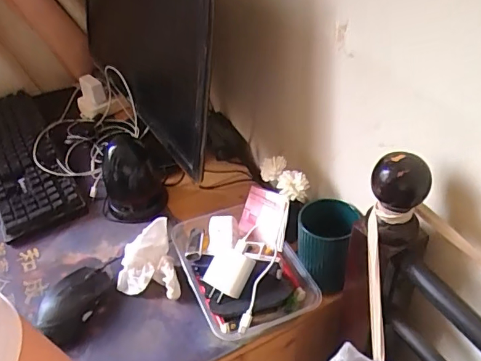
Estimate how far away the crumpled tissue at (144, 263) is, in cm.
62.8
